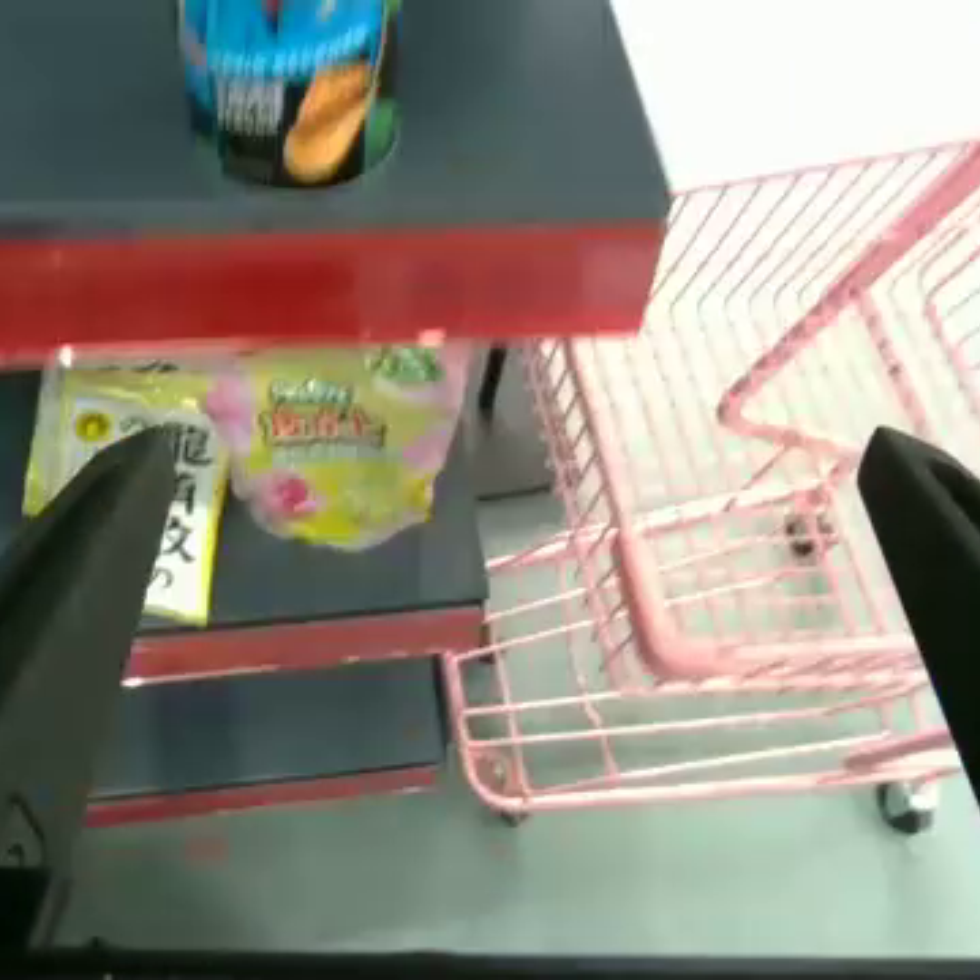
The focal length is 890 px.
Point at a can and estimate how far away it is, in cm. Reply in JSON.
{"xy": [287, 58], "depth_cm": 24.0}
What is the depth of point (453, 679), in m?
1.092
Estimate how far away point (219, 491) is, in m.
0.677
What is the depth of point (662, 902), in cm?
111.5
